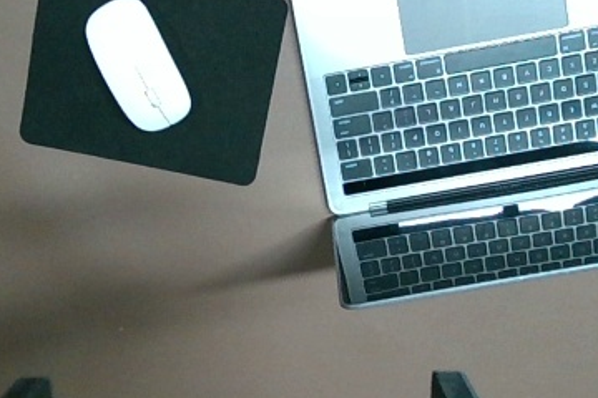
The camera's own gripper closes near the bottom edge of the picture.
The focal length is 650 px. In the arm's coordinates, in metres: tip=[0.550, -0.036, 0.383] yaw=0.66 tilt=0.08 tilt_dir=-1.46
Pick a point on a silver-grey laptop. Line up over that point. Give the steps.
Silver-grey laptop: at (485, 68)
Going straight down, the gripper lands at: (293, 147)
Error right in the picture ≈ 0.159 m
Error up in the picture ≈ 0.064 m
Picture right, in the arm's axes = (cos(yaw), sin(yaw)) = (cos(0.66), sin(0.66)) = (0.790, 0.613)
Picture up, in the arm's axes = (-sin(yaw), cos(yaw)) = (-0.613, 0.790)
Move = error right × picture right + error up × picture up = 0.159 × (0.790, 0.613) + 0.064 × (-0.613, 0.790) = (0.086, 0.148) m
Target = tip + move = (0.550, -0.036) + (0.086, 0.148) = (0.636, 0.112) m
Distance to move = √(0.086² + 0.148²) = 0.171 m
Already lined up (within 0.02 m)? 0.171 ≥ 0.02, so no
